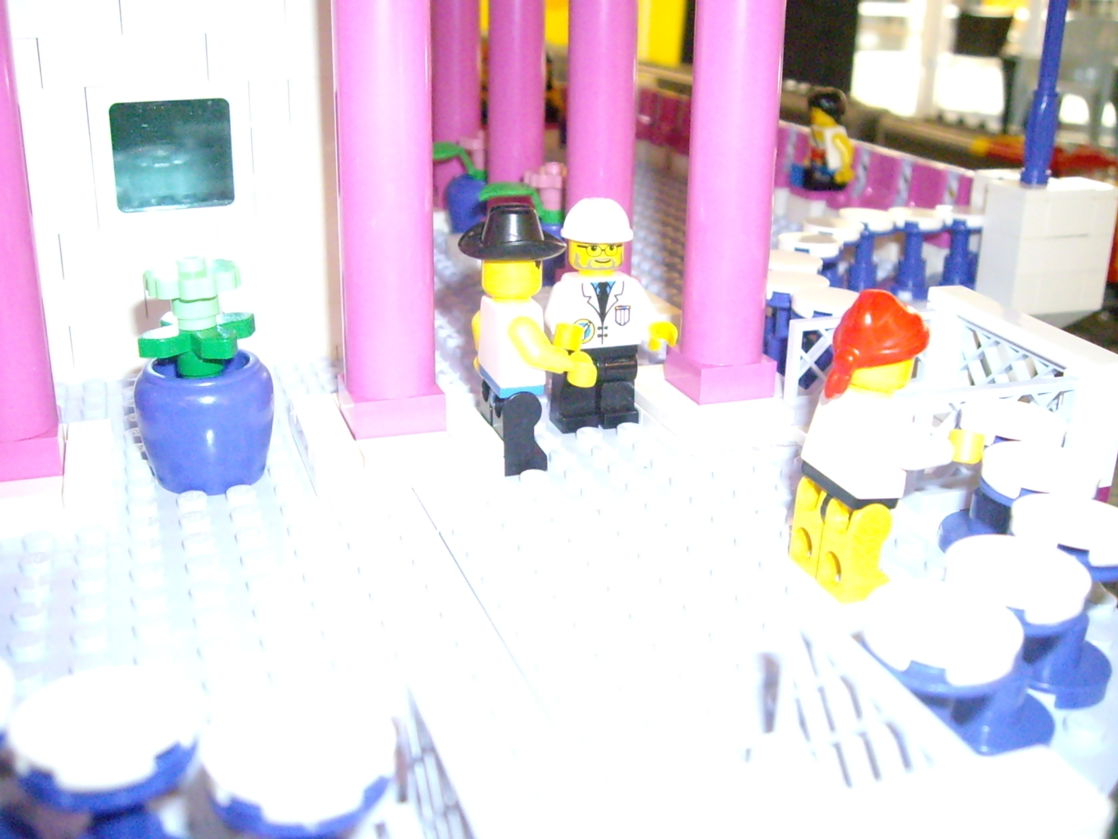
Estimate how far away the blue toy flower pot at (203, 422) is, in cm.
20.6
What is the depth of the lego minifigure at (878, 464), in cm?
17.4
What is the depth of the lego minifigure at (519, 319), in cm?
21.3
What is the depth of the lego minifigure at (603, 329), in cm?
22.6
